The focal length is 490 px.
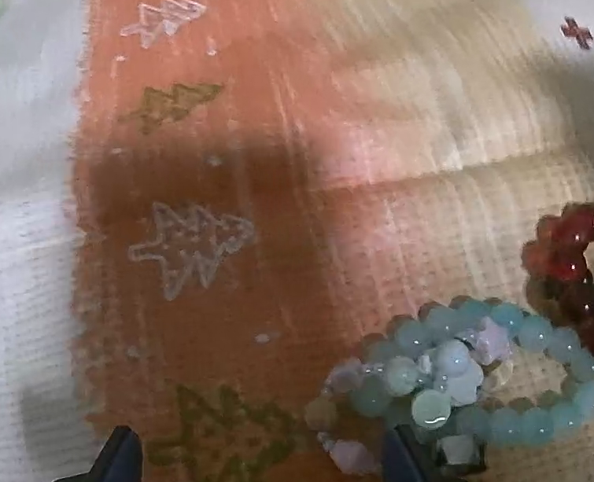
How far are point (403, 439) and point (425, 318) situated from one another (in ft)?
0.156

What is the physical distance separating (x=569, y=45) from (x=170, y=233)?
193 millimetres

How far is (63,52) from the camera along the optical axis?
0.209m

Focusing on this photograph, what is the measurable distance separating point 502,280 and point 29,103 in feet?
0.684

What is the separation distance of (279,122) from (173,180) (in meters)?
0.044

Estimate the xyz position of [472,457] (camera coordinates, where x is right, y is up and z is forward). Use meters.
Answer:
(0.051, -0.059, 0.121)

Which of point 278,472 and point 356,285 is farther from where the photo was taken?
point 356,285

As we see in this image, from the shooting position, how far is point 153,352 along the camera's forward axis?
139 millimetres

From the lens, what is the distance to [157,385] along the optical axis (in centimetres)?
13.4

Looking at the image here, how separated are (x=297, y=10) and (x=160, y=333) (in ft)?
0.509

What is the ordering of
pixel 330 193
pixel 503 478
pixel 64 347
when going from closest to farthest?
pixel 503 478 → pixel 64 347 → pixel 330 193

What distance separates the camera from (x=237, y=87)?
185 millimetres

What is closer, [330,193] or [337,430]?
[337,430]

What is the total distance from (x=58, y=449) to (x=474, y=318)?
0.133 meters

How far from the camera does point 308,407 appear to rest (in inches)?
5.11

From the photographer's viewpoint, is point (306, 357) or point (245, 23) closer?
point (306, 357)

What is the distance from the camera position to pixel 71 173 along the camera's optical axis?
17.0 centimetres

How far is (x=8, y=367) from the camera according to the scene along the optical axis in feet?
0.454

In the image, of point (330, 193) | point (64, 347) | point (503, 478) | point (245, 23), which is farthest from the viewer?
point (245, 23)

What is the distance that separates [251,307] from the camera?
14.6cm

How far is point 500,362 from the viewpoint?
13.4cm

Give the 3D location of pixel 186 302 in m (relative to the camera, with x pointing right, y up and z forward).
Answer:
(-0.034, -0.019, 0.147)

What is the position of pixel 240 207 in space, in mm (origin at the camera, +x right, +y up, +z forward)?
(-19, 12, 162)
